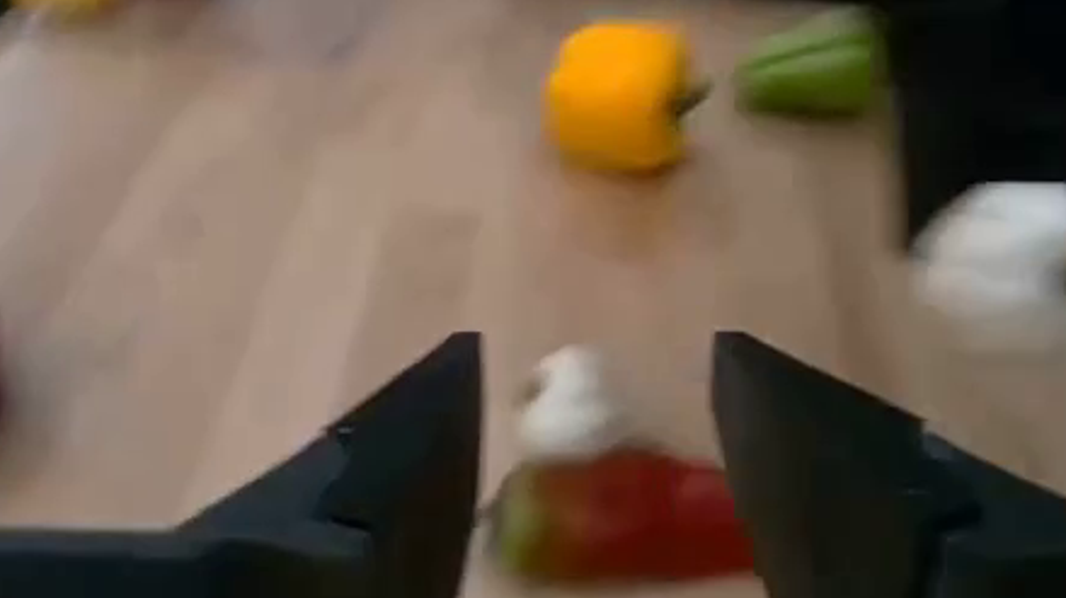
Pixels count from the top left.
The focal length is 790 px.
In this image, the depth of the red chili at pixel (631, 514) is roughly 28.1 centimeters.
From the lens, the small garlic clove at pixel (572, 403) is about 30.2 centimeters away.
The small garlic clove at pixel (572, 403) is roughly 3.9 centimeters across.
